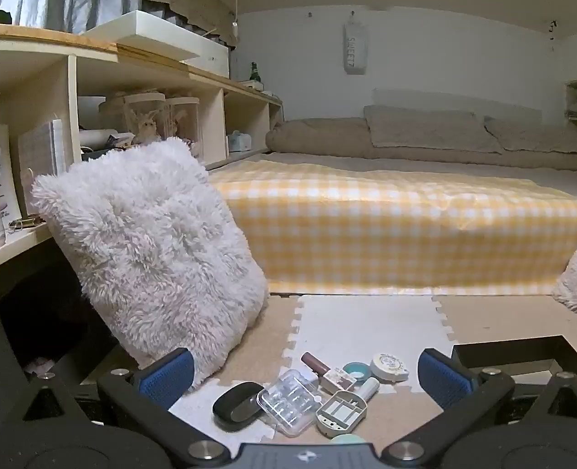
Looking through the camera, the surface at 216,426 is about 38.5 centimetres away.
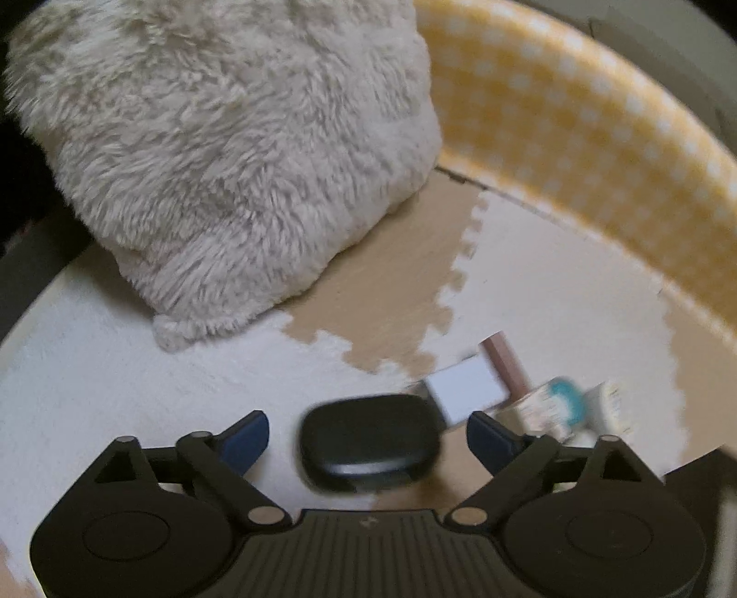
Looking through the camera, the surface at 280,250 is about 19.7 centimetres away.
